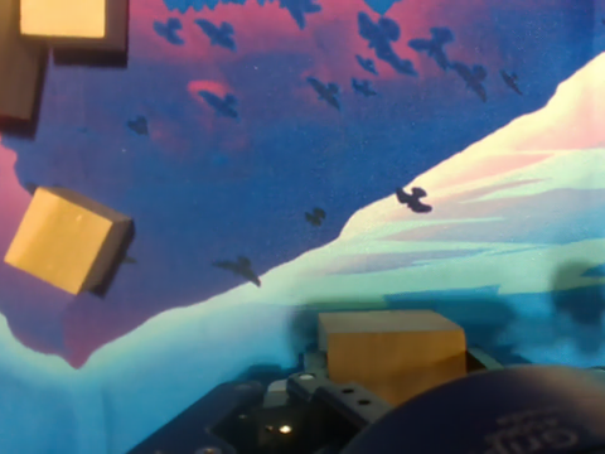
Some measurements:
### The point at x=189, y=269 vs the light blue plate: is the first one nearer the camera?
This image doesn't seem to have a light blue plate in it.

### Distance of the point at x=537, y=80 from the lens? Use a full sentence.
The point at x=537, y=80 lies at roughly 0.241 meters from the camera.

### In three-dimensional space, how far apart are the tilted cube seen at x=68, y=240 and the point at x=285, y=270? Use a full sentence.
In the real scene, the tilted cube seen at x=68, y=240 and the point at x=285, y=270 are separated by 0.086 meters, point to point.

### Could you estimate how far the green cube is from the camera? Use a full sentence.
This photo doesn't show any green cube.

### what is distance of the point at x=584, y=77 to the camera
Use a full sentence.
Relative to the camera, the point at x=584, y=77 sits at a depth of 0.242 meters.

